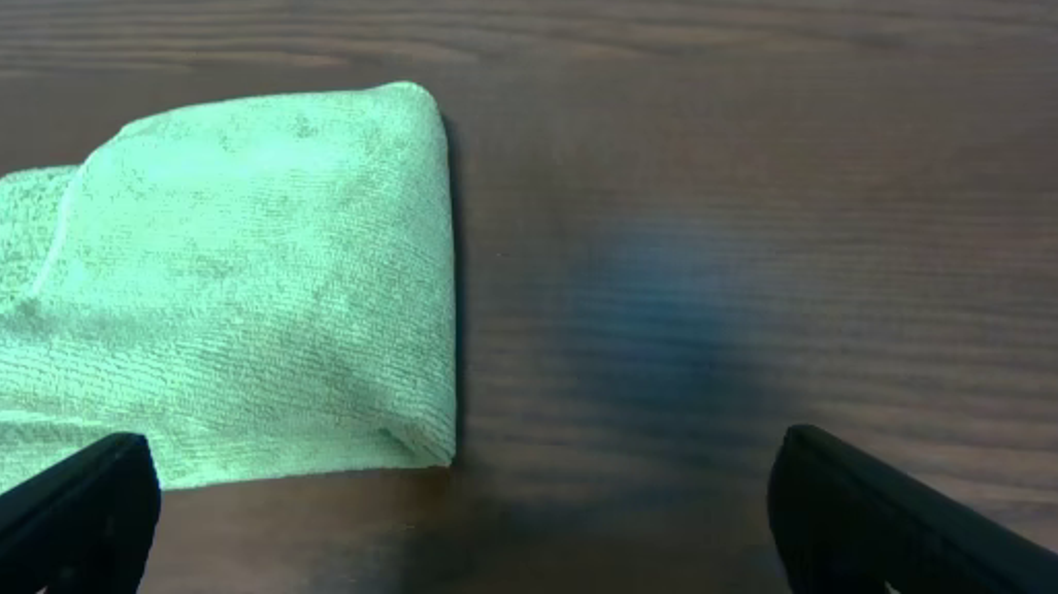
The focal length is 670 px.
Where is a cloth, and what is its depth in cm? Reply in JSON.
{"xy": [213, 287], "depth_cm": 19.7}
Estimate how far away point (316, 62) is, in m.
0.310
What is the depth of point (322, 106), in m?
0.235
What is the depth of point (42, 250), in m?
0.217
